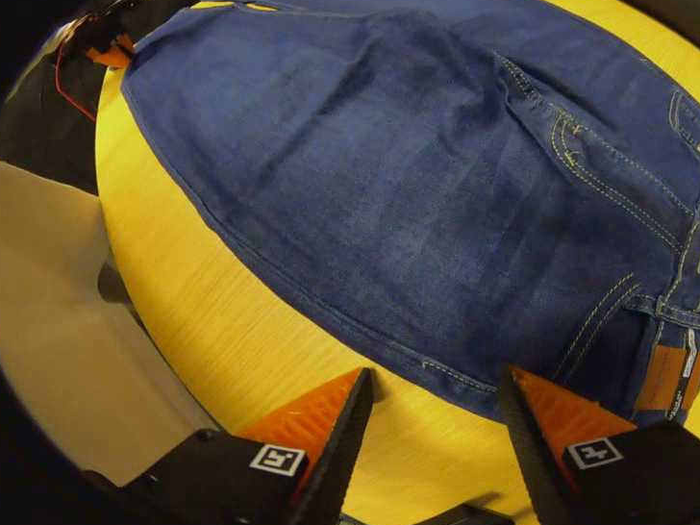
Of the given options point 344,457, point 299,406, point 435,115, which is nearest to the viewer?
point 344,457

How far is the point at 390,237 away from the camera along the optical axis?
0.144 metres

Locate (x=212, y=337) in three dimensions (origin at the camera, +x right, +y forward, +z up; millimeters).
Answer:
(-84, 166, -49)

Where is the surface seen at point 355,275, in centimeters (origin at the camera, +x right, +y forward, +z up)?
(0.2, 14.6, -0.7)

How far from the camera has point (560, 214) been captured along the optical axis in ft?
0.392

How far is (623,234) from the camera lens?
0.343 ft

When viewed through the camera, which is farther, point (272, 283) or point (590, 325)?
point (272, 283)

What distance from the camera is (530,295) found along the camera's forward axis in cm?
12.0

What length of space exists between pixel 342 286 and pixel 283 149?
0.094m

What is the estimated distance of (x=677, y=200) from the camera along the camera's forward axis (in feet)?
0.302

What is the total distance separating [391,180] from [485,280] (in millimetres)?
71

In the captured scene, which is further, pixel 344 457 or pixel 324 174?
pixel 324 174

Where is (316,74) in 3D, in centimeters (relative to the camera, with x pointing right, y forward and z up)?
(-3.1, 16.5, 13.4)

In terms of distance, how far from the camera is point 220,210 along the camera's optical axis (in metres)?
0.172

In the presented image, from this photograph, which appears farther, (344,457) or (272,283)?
(272,283)

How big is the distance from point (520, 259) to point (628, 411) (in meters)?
0.112

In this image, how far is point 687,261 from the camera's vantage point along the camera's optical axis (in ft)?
0.279

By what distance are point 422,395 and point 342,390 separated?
0.131 feet

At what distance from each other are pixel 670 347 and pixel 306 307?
0.192m

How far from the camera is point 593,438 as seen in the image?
0.058 metres

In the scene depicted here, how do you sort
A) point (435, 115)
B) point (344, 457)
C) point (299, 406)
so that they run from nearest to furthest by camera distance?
point (344, 457)
point (299, 406)
point (435, 115)

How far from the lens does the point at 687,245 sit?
0.086 metres

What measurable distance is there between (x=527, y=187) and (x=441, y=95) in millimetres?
76
